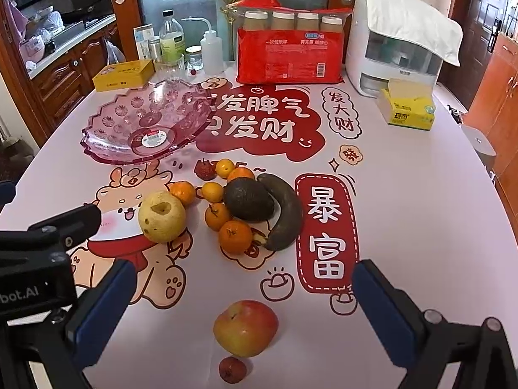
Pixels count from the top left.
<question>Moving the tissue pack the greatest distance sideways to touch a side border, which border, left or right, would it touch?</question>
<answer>left</answer>
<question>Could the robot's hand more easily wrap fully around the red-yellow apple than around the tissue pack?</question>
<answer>yes</answer>
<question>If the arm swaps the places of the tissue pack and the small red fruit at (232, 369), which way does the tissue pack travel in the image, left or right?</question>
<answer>left</answer>
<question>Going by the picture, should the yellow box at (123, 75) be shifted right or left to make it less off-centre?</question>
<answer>right</answer>
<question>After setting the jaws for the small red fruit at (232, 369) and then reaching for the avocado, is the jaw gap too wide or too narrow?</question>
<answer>too narrow</answer>
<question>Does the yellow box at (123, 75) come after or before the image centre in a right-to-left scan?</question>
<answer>after</answer>
